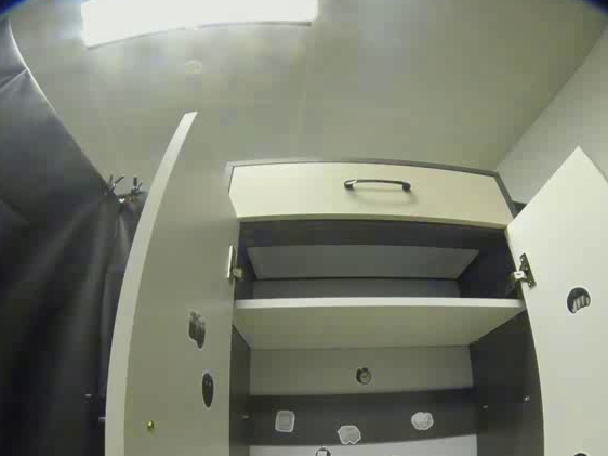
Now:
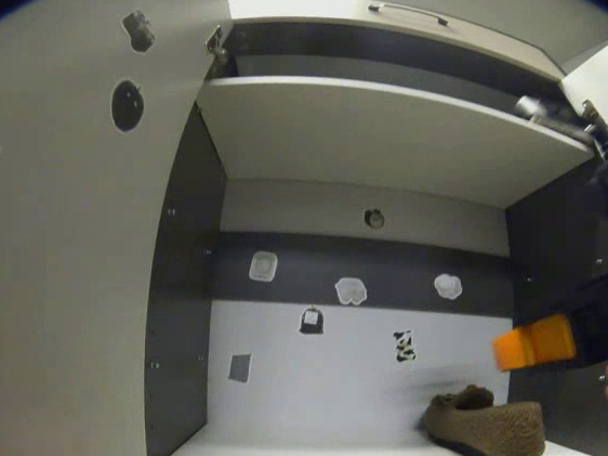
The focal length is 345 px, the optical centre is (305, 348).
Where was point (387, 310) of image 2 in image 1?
[377, 444]
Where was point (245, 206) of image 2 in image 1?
[266, 373]
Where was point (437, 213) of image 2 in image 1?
[411, 363]
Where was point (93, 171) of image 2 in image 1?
[203, 436]
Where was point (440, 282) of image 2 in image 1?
[416, 418]
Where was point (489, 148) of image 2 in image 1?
[442, 320]
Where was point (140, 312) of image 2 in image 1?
out of view
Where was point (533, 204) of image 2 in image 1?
[486, 344]
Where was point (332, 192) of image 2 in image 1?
[330, 357]
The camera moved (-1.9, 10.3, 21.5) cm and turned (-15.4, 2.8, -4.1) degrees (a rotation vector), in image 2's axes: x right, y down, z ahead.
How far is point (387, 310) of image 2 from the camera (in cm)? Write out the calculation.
Same point in image 1: (377, 444)
Lens distortion: too large to triangulate
Depth ≈ 48.6 cm
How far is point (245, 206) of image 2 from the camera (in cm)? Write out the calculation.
Same point in image 1: (266, 373)
Lens distortion: too large to triangulate
Depth ≈ 47.4 cm
